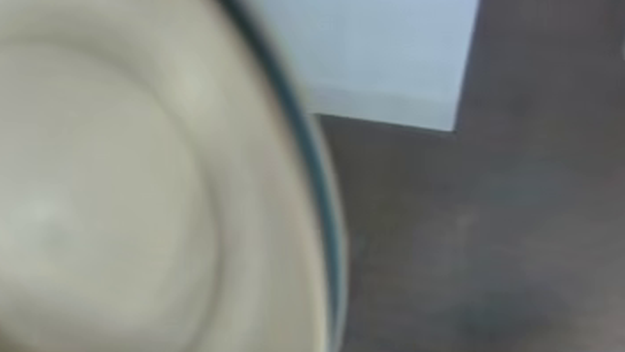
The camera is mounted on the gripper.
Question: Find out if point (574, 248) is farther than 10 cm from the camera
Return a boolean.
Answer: True

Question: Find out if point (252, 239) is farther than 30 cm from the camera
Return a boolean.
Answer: False

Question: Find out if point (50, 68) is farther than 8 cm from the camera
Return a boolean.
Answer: True

